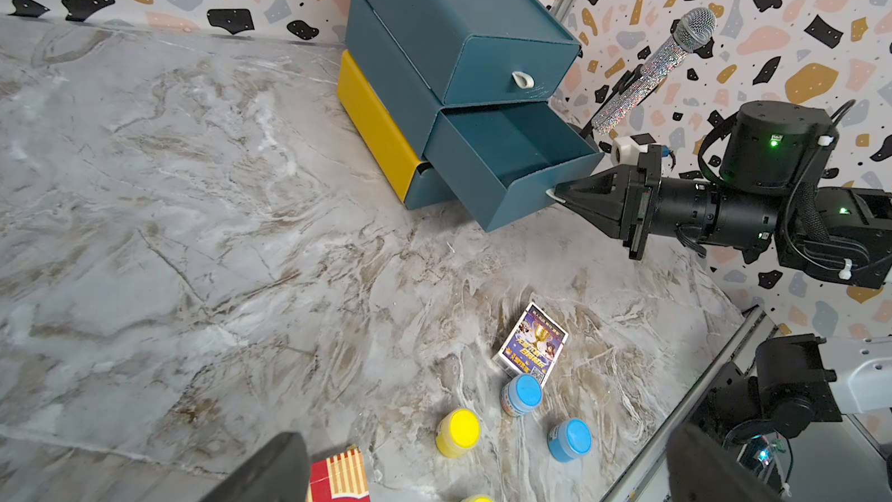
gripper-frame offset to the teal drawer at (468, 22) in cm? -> left: 1.7, up: 9.4, forward: 31.8
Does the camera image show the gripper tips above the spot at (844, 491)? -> yes
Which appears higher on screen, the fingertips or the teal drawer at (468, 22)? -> the teal drawer at (468, 22)
